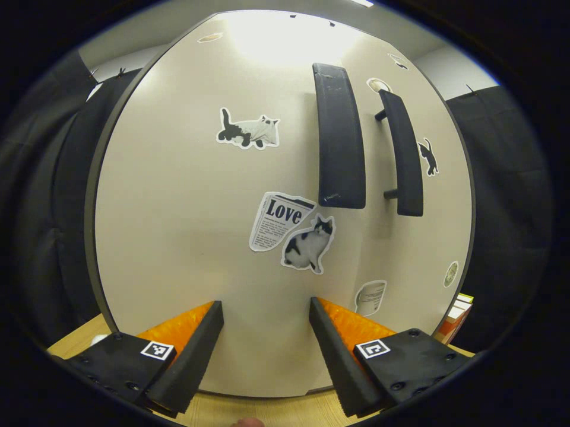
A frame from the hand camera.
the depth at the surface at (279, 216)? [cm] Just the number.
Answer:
15.2
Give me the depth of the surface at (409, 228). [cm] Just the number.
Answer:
17.6
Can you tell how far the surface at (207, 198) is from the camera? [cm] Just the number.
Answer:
14.3
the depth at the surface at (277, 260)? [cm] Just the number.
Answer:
15.1
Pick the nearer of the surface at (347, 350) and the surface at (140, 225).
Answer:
surface at (347, 350)
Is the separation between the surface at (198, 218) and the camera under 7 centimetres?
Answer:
No.
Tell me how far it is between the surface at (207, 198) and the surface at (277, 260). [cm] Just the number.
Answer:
8.1
